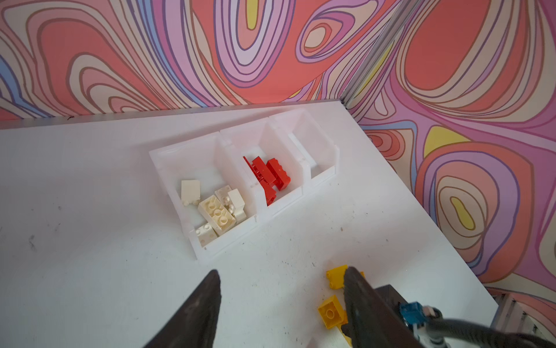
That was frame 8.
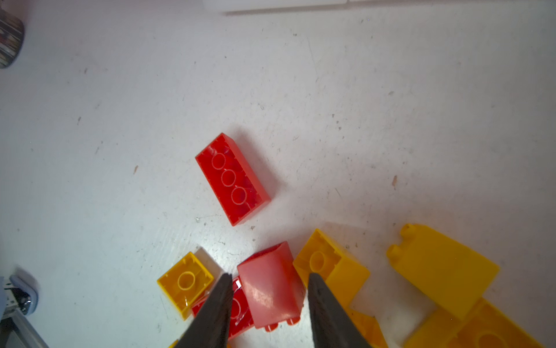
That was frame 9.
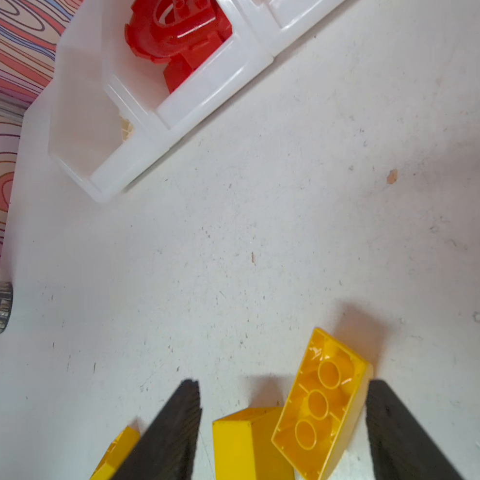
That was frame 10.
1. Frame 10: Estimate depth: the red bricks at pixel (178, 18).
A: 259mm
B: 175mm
A: 259mm
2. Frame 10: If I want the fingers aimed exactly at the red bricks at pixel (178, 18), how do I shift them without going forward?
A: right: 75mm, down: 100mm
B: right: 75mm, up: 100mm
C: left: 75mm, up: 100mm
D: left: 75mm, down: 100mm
C: left: 75mm, up: 100mm
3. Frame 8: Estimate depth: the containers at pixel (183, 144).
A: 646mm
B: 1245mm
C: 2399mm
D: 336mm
D: 336mm
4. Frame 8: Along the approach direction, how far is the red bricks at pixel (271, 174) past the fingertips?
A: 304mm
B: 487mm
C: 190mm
A: 304mm
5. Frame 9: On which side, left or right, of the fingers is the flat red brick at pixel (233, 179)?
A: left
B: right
A: left
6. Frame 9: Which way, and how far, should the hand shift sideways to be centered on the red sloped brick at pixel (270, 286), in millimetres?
right: 4mm
